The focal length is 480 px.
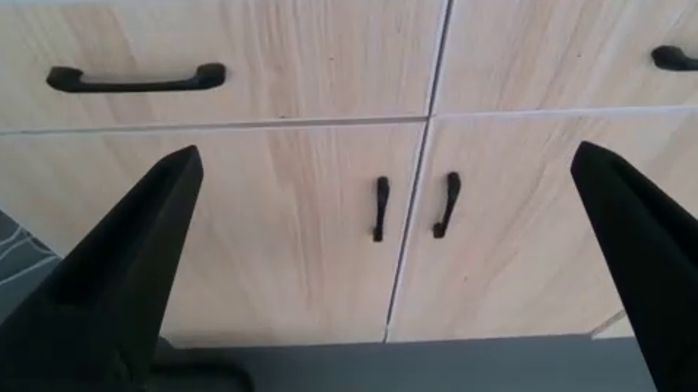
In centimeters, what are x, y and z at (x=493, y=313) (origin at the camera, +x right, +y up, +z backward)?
(31.0, -25.4, -103.0)

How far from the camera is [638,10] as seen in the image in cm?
34.3

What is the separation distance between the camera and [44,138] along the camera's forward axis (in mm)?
434

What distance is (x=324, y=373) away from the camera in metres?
1.120

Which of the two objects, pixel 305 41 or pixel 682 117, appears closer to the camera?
pixel 305 41

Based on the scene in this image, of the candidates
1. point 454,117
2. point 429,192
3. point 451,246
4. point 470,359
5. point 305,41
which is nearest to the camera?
point 305,41

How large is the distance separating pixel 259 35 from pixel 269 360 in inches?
37.40

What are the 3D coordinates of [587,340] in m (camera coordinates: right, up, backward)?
(0.550, -0.334, -1.107)

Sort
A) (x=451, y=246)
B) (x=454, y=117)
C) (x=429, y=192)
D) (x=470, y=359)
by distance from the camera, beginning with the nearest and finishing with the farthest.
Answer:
1. (x=454, y=117)
2. (x=429, y=192)
3. (x=451, y=246)
4. (x=470, y=359)

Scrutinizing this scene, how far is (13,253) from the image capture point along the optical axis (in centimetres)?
123.2

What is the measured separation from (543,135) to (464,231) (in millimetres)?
236

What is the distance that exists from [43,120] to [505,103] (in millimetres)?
407

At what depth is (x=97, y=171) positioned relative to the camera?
49.1 centimetres

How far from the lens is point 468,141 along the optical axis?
1.578 ft

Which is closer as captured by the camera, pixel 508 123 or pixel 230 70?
pixel 230 70

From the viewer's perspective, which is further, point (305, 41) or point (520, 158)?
point (520, 158)

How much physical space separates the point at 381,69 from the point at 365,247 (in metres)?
0.389

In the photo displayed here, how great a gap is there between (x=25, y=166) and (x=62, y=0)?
0.798ft

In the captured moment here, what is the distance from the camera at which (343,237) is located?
68.5 cm

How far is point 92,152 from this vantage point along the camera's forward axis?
46.0cm

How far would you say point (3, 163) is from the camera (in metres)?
0.469

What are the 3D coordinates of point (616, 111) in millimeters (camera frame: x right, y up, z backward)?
(260, 82, -459)

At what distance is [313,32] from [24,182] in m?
0.368
